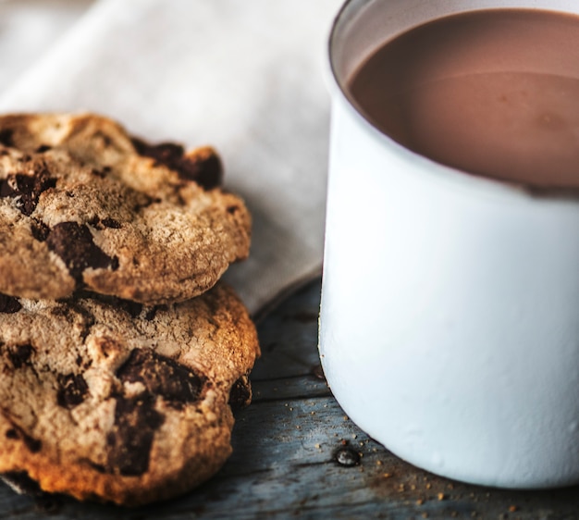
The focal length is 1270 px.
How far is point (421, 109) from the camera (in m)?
0.233
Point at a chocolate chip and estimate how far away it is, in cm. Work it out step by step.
Pixel: (184, 163)
Endpoints: (132, 142), (222, 177)
Span in the image = √((222 − 132)² + (177 − 142)²) = 97 px
Real span ≈ 2.2 cm
Distance = focal length × real span / span in the image = 1270 × 2.2 / 97 = 28.8 cm
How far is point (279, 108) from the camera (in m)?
0.327
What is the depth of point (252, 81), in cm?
32.8
